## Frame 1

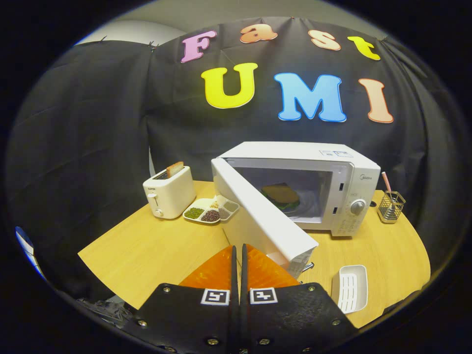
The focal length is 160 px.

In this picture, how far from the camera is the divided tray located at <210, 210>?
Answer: 59.5 cm
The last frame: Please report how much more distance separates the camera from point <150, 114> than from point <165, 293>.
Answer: 87.4 cm
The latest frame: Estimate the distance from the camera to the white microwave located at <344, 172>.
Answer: 31.6 cm
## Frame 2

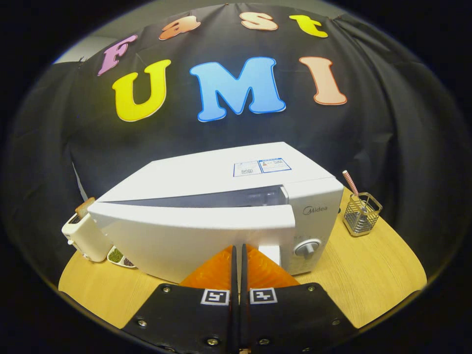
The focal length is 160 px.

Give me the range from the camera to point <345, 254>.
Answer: 28.1 cm
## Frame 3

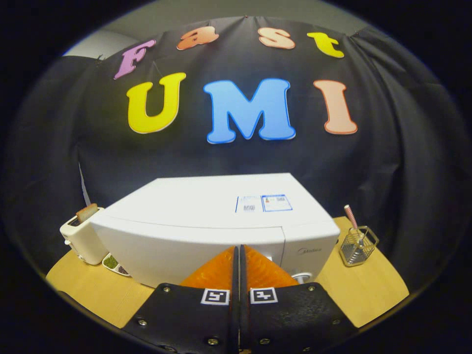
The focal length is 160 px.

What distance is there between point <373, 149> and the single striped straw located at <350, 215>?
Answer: 44.9 cm
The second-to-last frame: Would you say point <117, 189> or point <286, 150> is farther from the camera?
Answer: point <286, 150>
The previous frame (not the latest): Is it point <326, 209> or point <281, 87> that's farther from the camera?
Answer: point <281, 87>
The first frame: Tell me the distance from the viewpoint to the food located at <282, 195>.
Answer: 49.1 cm
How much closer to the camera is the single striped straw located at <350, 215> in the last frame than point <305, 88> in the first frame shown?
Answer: 28.5 cm
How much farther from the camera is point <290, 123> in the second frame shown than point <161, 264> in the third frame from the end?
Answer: 24.3 cm
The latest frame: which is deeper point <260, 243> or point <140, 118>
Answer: point <140, 118>
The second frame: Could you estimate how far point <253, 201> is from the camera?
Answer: 19.5 cm
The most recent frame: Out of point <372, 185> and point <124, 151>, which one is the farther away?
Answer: point <124, 151>
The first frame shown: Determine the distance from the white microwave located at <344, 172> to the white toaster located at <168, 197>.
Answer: 55.5 cm
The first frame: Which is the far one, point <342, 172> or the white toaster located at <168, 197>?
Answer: the white toaster located at <168, 197>
